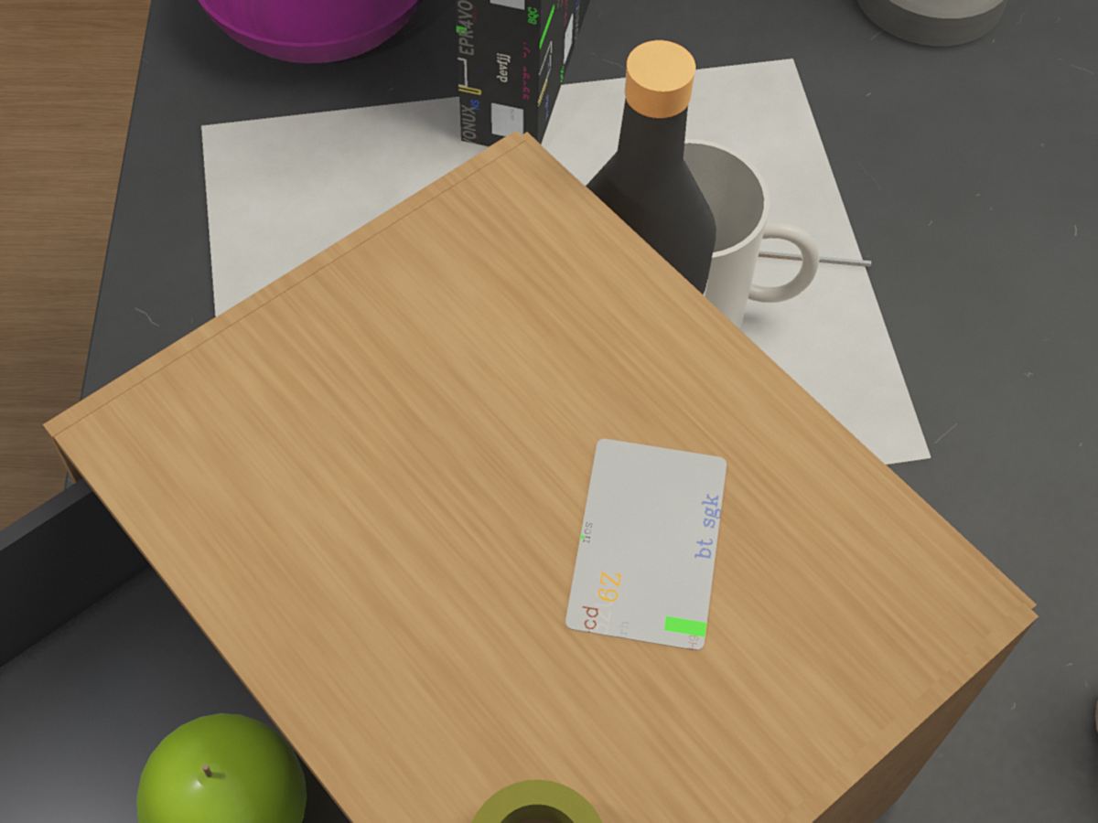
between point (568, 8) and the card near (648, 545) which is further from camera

Point (568, 8) is the farther one.

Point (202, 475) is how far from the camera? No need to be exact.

Roughly 61 cm.

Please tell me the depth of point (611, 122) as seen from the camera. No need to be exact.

I'd estimate 104 cm.

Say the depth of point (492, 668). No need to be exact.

Somewhere near 57 cm.

